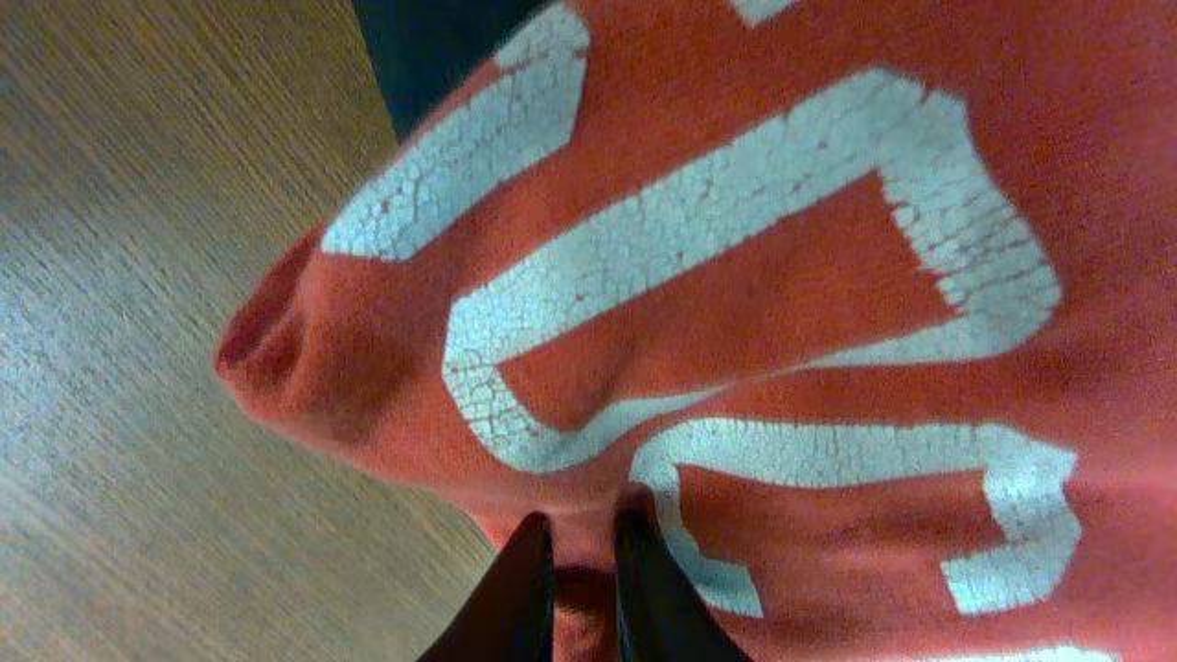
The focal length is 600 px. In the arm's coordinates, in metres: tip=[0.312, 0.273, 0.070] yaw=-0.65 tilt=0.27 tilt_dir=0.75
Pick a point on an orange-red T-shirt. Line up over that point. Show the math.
Orange-red T-shirt: pixel (745, 274)
Where the gripper would land: (585, 543)
Gap right in the image ≈ 0.016 m
Gap up in the image ≈ 0.046 m
Image right, in the arm's axes = (cos(yaw), sin(yaw)) = (cos(-0.65), sin(-0.65)) = (0.796, -0.605)
Image up, in the arm's axes = (-sin(yaw), cos(yaw)) = (0.605, 0.796)
Move = gap right * image right + gap up * image up = 0.016 * (0.796, -0.605) + 0.046 * (0.605, 0.796) = (0.041, 0.027) m
New position = tip + move = (0.312, 0.273) + (0.041, 0.027) = (0.353, 0.300) m
Distance to move = sqrt(0.041^2 + 0.027^2) = 0.049 m
Already lined up (within 0.02 m)? 0.049 >= 0.02, so no
